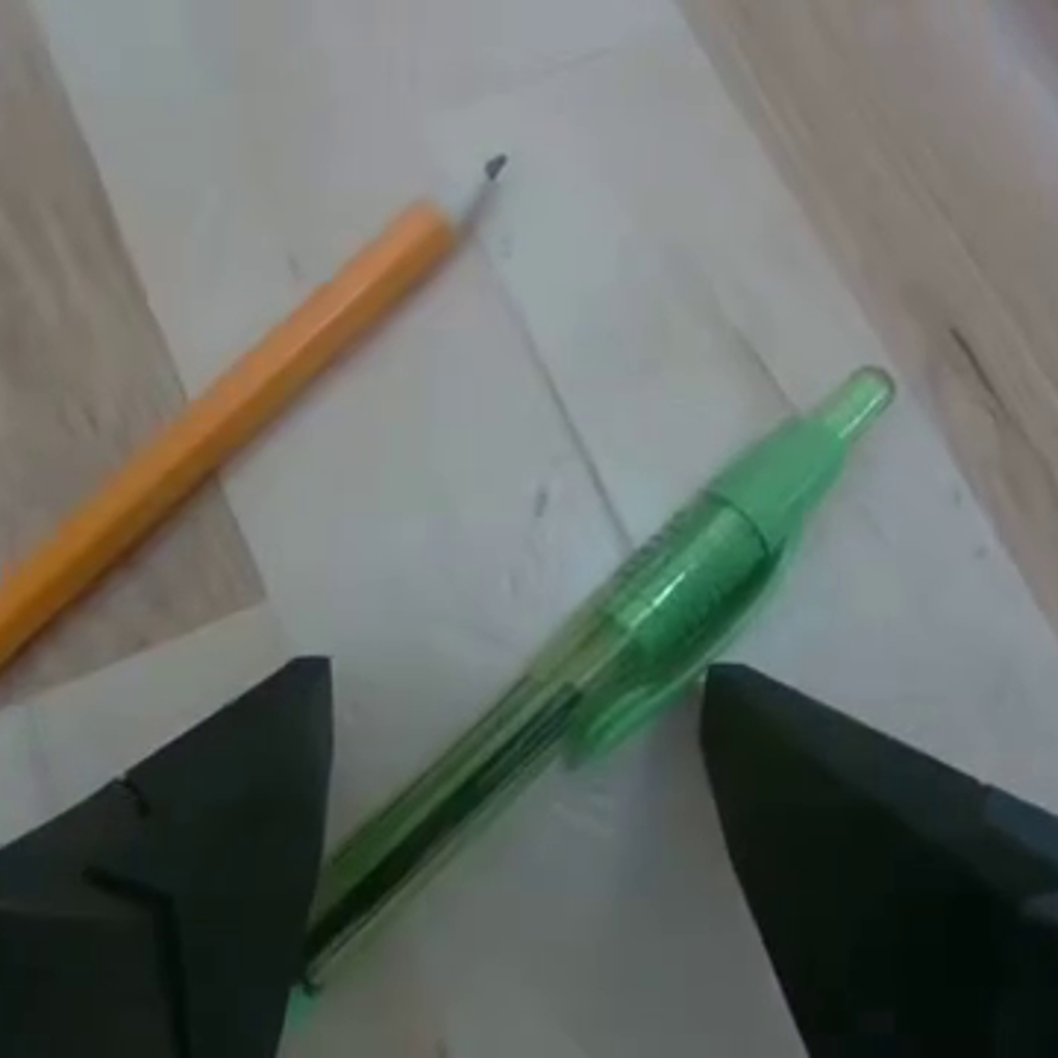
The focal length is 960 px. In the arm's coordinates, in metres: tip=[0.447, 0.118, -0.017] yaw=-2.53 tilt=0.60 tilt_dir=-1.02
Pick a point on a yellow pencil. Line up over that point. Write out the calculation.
Yellow pencil: at (101, 515)
Going straight down, the gripper lands at: (522, 696)
Offset right in the picture ≈ -0.047 m
Offset up in the picture ≈ 0.020 m
Picture right, in the arm's axes = (cos(yaw), sin(yaw)) = (cos(-2.53), sin(-2.53)) = (-0.819, -0.574)
Picture up, in the arm's axes = (-sin(yaw), cos(yaw)) = (0.574, -0.819)
Move = offset right × picture right + offset up × picture up = -0.047 × (-0.819, -0.574) + 0.020 × (0.574, -0.819) = (0.050, 0.011) m
Goal = tip + move = (0.447, 0.118) + (0.050, 0.011) = (0.497, 0.129) m
Length of the move = √(0.050² + 0.011²) = 0.051 m
Lined up already (within 0.02 m)? 0.051 ≥ 0.02, so no
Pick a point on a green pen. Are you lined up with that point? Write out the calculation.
Green pen: at (665, 601)
Going straight down, the gripper lands at: (522, 696)
Offset right in the picture ≈ 0.016 m
Offset up in the picture ≈ 0.011 m
Picture right, in the arm's axes = (cos(yaw), sin(yaw)) = (cos(-2.53), sin(-2.53)) = (-0.819, -0.574)
Picture up, in the arm's axes = (-sin(yaw), cos(yaw)) = (0.574, -0.819)
Move = offset right × picture right + offset up × picture up = 0.016 × (-0.819, -0.574) + 0.011 × (0.574, -0.819) = (-0.007, -0.018) m
Goal = tip + move = (0.447, 0.118) + (-0.007, -0.018) = (0.440, 0.100) m
Length of the move = √((-0.007)² + (-0.018)²) = 0.019 m
Lined up (within 0.02 m)? 0.019 < 0.02, so yes
